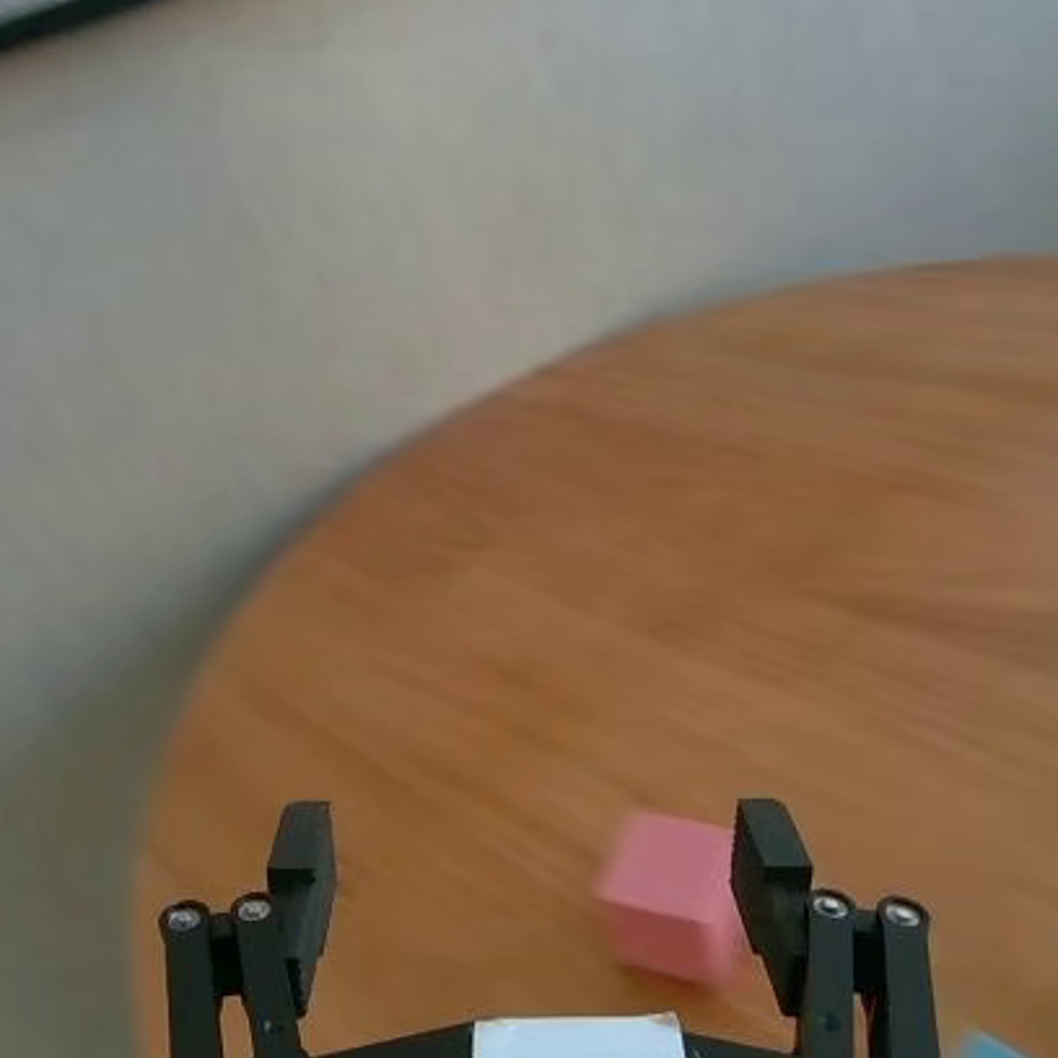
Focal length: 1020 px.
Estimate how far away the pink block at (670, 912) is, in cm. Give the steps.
Real size ~ 4.1 cm
Opposite edges: (659, 971), (689, 821)
Size in pixels = sqrt((689 - 659)**2 + (971 - 821)**2) = 153 px
Depth = focal length * real size / size in pixels = 1020 * 4.1 / 153 = 27.3 cm
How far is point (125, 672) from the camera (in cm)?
54.6
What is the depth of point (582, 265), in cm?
58.1
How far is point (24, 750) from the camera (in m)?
0.535
